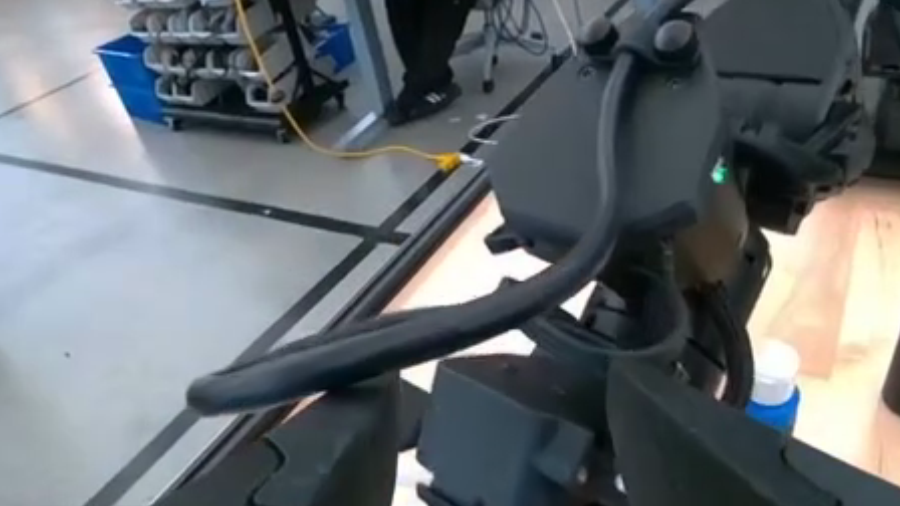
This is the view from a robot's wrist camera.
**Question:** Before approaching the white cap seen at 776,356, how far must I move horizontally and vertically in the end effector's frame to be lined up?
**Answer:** right: 15.2 cm, down: 9.1 cm

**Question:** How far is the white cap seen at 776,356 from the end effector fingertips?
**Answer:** 26.2 cm

